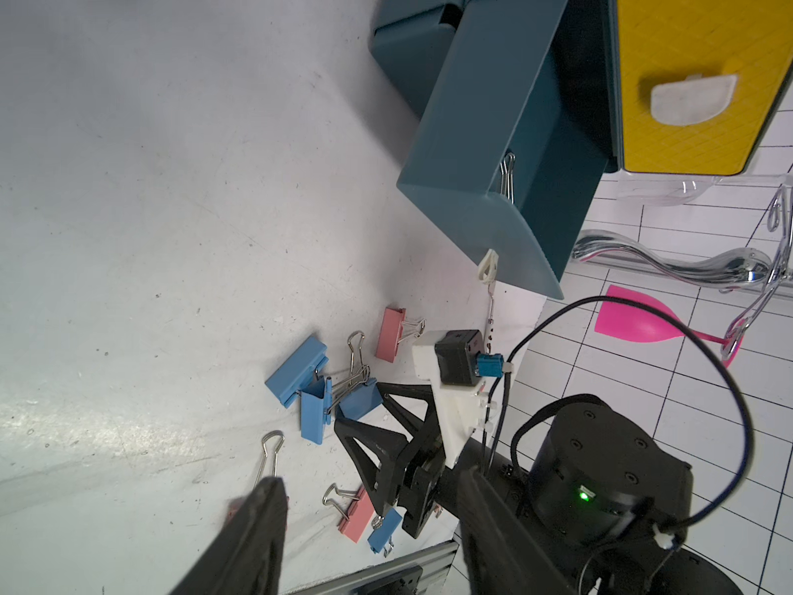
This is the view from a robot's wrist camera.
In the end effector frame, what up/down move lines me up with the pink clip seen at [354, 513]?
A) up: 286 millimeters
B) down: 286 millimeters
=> B) down: 286 millimeters
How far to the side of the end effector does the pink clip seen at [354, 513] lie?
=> left: 9 millimeters
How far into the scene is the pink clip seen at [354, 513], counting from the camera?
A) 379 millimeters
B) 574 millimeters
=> A) 379 millimeters
